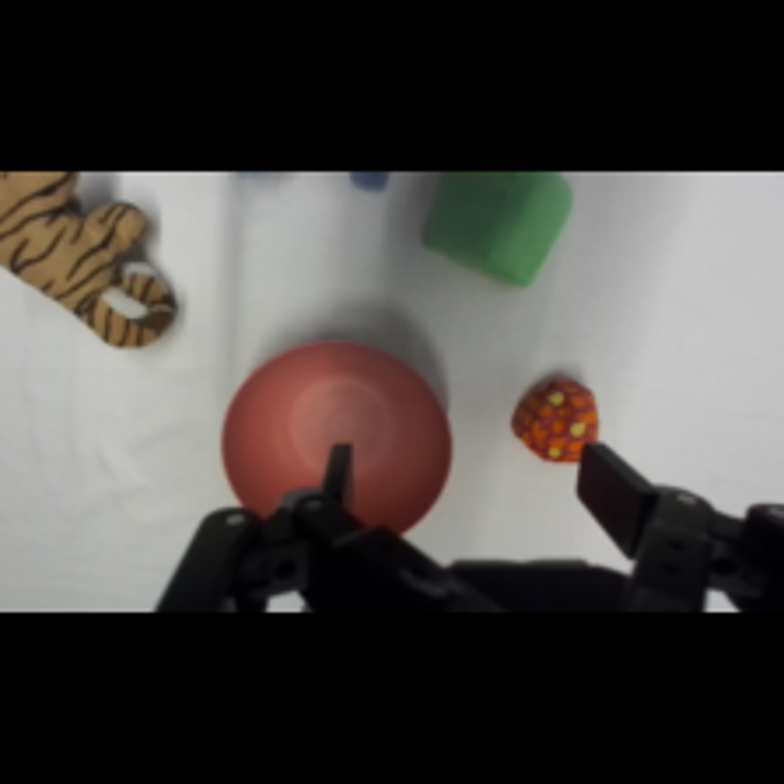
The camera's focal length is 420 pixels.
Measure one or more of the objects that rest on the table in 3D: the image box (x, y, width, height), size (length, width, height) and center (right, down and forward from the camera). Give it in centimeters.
- orange spotted ball: [514, 378, 84, 84], [6.3, 5.4, 5.7], [13.4, 2.0, 35.1] cm

